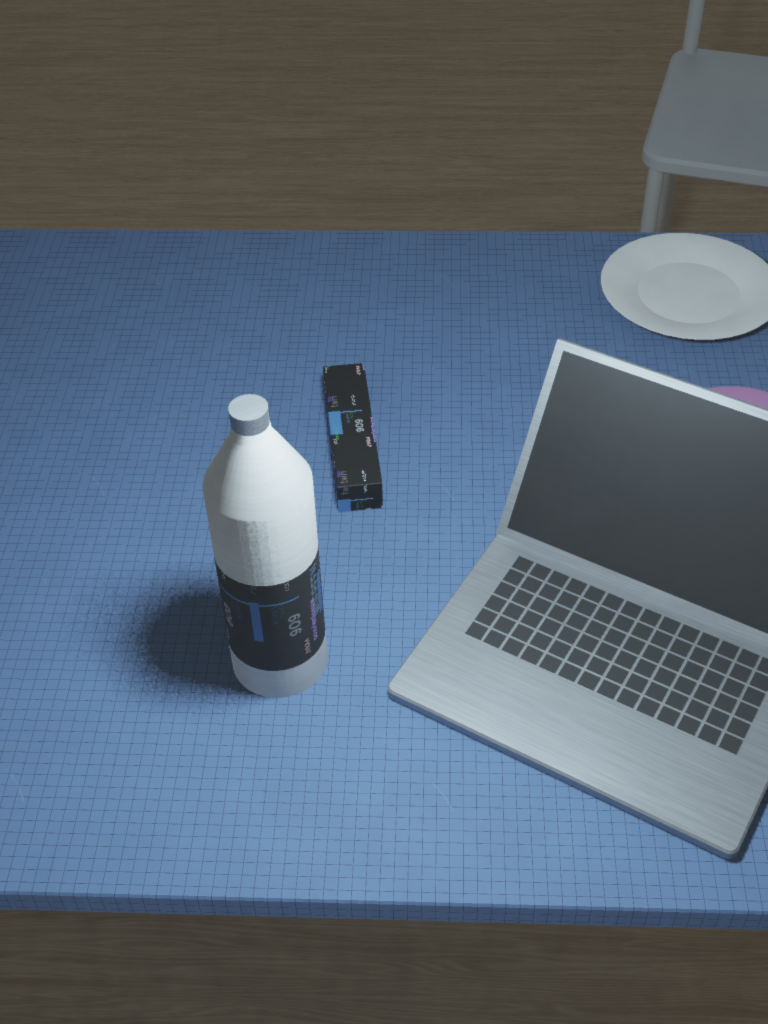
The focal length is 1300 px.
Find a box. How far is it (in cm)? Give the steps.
Location: (352, 438)
Edge pixels: (330, 439), (374, 434)
Span in the image = √((374 - 330)² + (439 - 434)²) = 44 px
True span ≈ 4.7 cm
Depth = focal length × true span / span in the image = 1300 × 4.7 / 44 = 138.9 cm
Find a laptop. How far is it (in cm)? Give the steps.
Location: (621, 603)
Edge pixels: (558, 778), (739, 399)
Span in the image = √((739 - 558)² + (778 - 399)²) = 420 px
True span ≈ 37.6 cm
Depth = focal length × true span / span in the image = 1300 × 37.6 / 420 = 116.4 cm
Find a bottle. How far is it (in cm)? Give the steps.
Location: (266, 554)
Edge pixels: (213, 551), (317, 540)
Span in the image = √((317 - 213)² + (551 - 540)²) = 105 px
True span ≈ 8.5 cm
Depth = focal length × true span / span in the image = 1300 × 8.5 / 105 = 105.2 cm
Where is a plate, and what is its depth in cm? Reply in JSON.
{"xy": [688, 286], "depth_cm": 157.8}
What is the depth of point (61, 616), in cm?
124.3
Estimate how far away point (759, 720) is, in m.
1.130
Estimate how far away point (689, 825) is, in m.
1.061
